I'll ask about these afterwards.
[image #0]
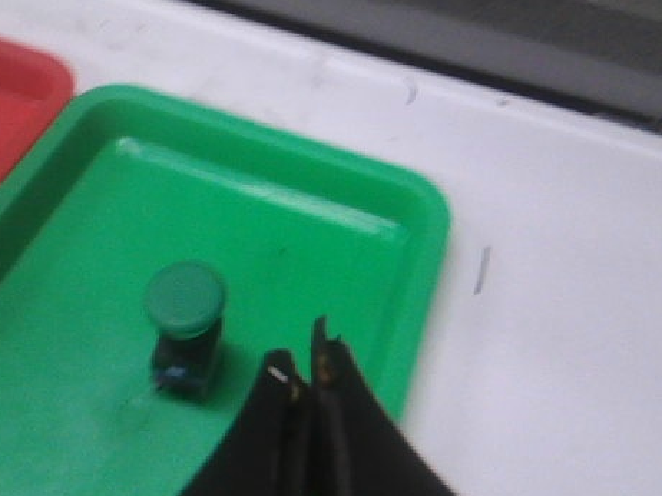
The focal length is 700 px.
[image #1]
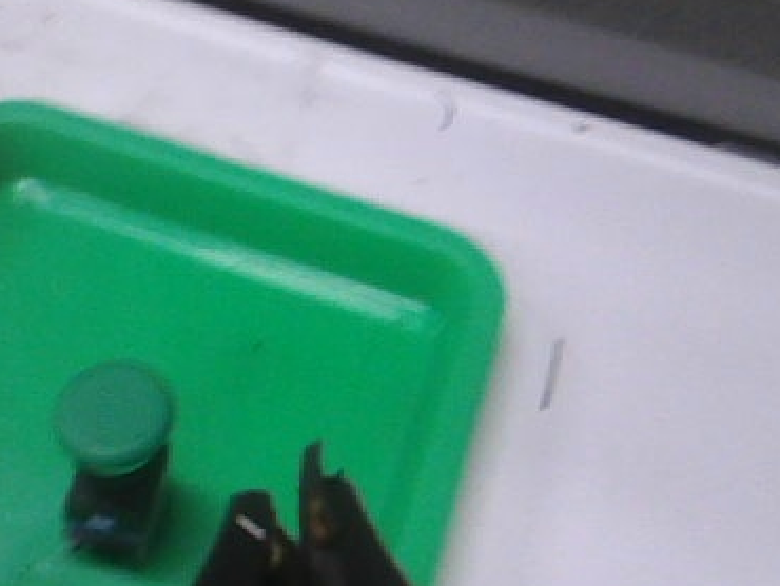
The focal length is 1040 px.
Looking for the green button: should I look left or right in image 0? left
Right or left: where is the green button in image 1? left
